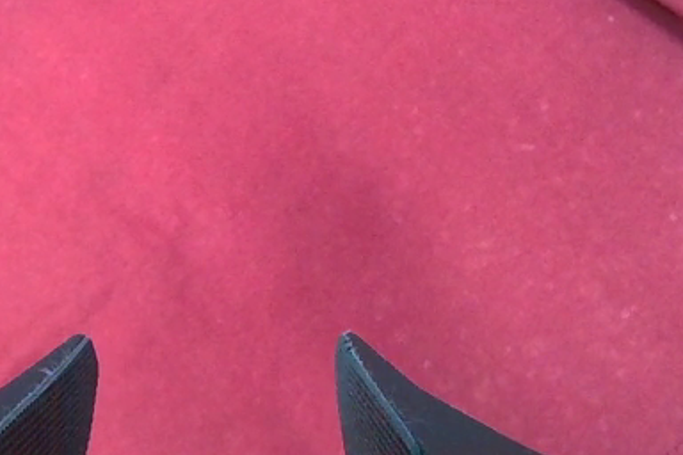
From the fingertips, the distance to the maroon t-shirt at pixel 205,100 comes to 14 centimetres.
